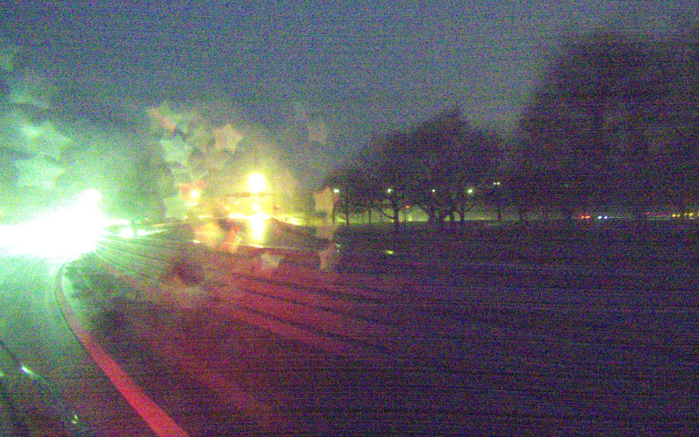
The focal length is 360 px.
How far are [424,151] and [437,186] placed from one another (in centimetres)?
513

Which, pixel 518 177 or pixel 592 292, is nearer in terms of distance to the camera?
pixel 592 292

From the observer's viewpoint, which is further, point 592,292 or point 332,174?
point 332,174

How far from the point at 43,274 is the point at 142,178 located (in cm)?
6700

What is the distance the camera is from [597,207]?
19.3m

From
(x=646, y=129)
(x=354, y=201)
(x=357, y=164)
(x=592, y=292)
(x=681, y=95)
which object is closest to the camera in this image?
(x=681, y=95)

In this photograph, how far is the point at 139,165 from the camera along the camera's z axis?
7014cm

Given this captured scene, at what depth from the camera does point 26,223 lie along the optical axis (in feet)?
124

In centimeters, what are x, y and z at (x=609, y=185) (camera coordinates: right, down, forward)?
(1382, -161, 1889)

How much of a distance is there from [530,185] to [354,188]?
87.9 ft

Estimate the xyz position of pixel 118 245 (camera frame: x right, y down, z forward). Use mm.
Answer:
(-4529, 546, 7285)

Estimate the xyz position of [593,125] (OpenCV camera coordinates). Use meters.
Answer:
(11.00, -3.92, 16.04)

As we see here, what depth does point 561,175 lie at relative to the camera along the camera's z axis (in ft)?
57.2

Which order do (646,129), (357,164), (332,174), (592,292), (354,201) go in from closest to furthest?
(592,292) → (646,129) → (354,201) → (357,164) → (332,174)

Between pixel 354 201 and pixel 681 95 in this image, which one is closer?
pixel 681 95

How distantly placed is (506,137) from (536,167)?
3.48 meters

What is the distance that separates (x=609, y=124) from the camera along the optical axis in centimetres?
1775

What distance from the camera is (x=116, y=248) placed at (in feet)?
25.7

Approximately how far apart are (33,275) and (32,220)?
36.1 meters

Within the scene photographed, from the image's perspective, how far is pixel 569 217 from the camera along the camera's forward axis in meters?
36.0

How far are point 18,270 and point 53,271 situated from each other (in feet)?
4.61

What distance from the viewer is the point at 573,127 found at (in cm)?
1649

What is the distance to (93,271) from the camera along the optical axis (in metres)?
10.6
